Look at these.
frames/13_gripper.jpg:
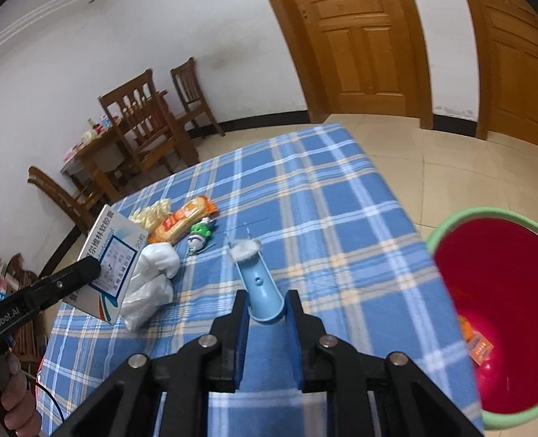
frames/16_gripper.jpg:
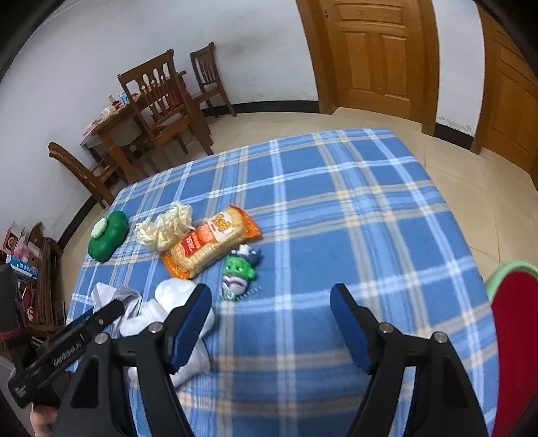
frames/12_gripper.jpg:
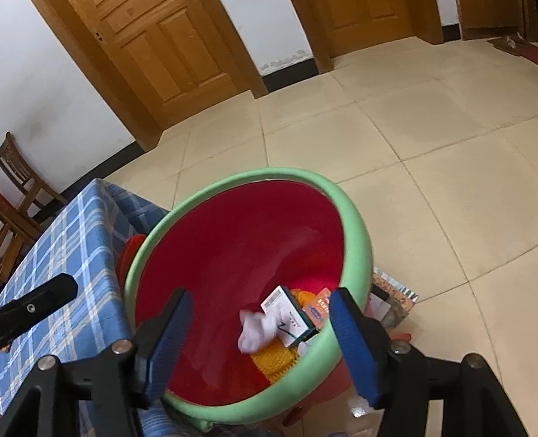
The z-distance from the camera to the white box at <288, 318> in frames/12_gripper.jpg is 15.5 inches.
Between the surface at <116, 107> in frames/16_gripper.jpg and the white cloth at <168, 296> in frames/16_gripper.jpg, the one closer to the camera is the white cloth at <168, 296> in frames/16_gripper.jpg.
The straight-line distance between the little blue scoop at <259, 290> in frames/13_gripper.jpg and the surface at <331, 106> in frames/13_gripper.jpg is 80.7 inches.
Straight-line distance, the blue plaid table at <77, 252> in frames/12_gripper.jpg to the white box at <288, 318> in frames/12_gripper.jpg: 12.5 inches.
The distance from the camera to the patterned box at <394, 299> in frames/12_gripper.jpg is 15.1 inches.
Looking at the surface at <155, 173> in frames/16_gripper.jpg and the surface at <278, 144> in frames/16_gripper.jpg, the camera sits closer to the surface at <278, 144> in frames/16_gripper.jpg.
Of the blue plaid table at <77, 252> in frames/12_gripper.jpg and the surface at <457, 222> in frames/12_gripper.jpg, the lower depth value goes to the blue plaid table at <77, 252> in frames/12_gripper.jpg.
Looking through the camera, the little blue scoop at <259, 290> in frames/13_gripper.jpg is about 5.1 inches away.
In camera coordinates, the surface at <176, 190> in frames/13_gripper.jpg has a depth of 15.9 inches.
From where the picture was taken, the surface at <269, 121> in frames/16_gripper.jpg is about 65.6 inches away.
